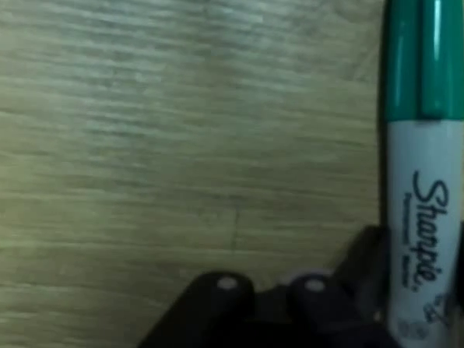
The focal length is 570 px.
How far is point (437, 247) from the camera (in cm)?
15.3
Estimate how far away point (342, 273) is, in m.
0.14
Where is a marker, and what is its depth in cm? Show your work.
Location: (424, 75)
Opposite edges: (387, 158), (462, 159)
Size in the image = sqrt((462 - 387)^2 + (159 - 158)^2) = 75 px
Actual size ≈ 2.0 cm
Distance = focal length * actual size / size in the image = 570 * 2.0 / 75 = 15.2 cm
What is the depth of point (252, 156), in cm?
16.6
